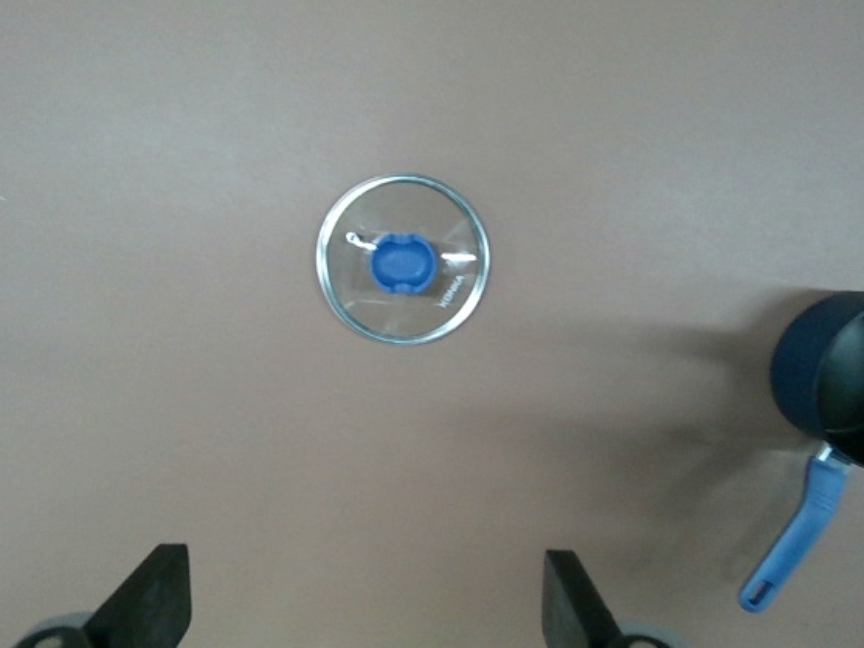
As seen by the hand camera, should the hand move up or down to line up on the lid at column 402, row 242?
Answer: up
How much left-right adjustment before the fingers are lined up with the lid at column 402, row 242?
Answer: 0.7 centimetres to the right
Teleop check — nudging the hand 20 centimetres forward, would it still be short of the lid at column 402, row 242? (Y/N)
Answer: Y
